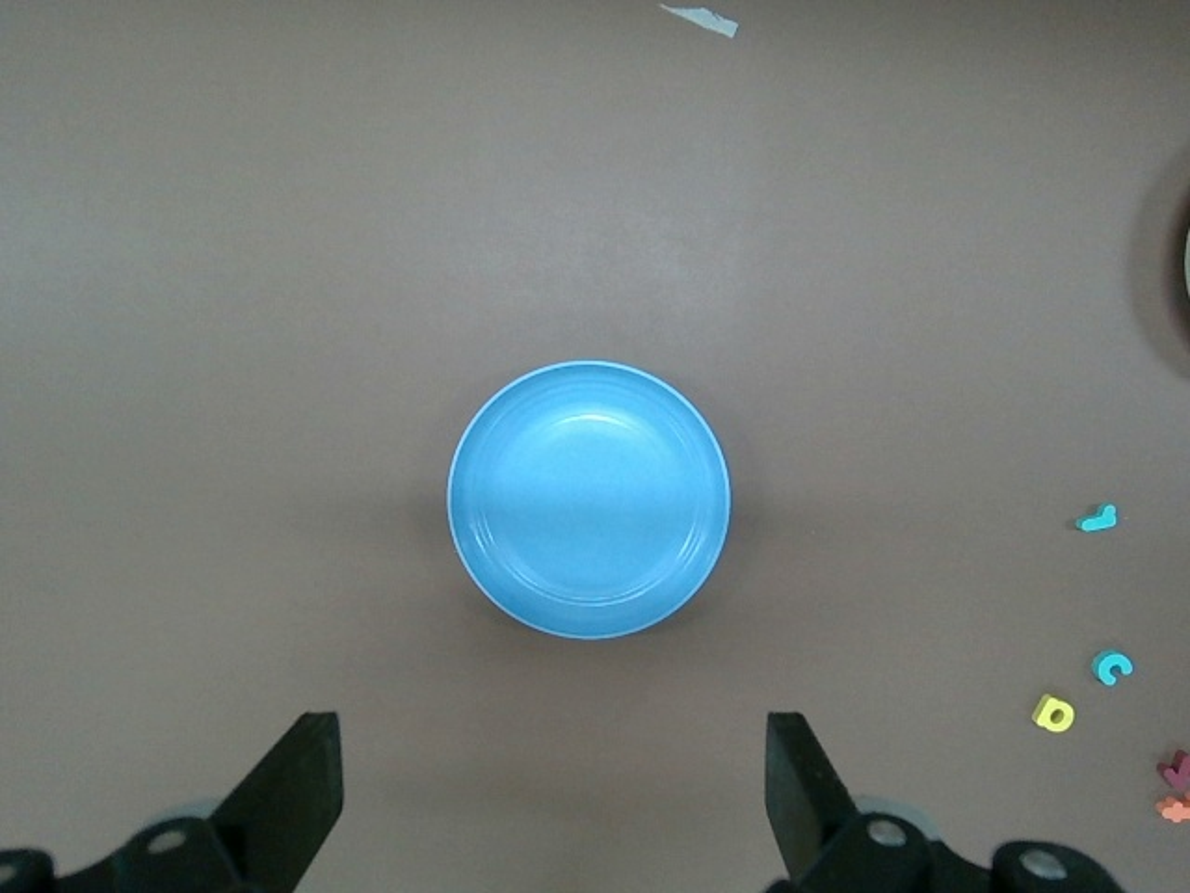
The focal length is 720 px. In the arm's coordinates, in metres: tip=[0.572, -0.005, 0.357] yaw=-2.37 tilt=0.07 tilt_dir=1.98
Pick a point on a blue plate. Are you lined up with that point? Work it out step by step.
Blue plate: pixel (590, 499)
Spot straight below the gripper: (598, 466)
Offset right in the image ≈ -0.007 m
Offset up in the image ≈ -0.024 m
Image right, in the arm's axes = (cos(yaw), sin(yaw)) = (cos(-2.37), sin(-2.37)) = (-0.717, -0.697)
Image up, in the arm's axes = (-sin(yaw), cos(yaw)) = (0.697, -0.717)
Move = offset right × image right + offset up × image up = -0.007 × (-0.717, -0.697) + (-0.024) × (0.697, -0.717) = (-0.012, 0.022) m
Goal = tip + move = (0.572, -0.005) + (-0.012, 0.022) = (0.560, 0.017) m
Length of the move = √((-0.012)² + 0.022²) = 0.025 m
Lined up (within 0.02 m)? 0.025 ≥ 0.02, so no
